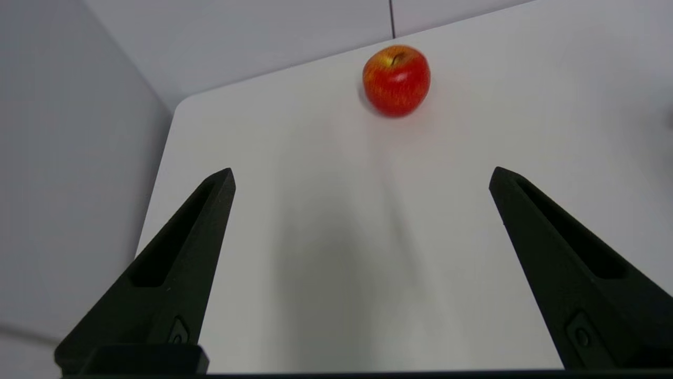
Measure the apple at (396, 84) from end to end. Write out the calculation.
Physical span ≈ 8.4 cm
Edge pixels: (396, 45), (396, 117)
Span in pixels = 117 − 45 = 72 px
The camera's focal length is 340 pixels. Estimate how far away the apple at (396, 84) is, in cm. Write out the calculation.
Distance from the camera = focal length × physical span / span in pixels = 340 × 8.4 / 72 = 39.7 cm
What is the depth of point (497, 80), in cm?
43.5
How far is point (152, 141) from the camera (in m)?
0.516
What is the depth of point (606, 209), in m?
0.305
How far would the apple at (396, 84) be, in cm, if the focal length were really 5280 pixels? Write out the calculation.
Distance from the camera = focal length × physical span / span in pixels = 5280 × 8.4 / 72 = 616.0 cm
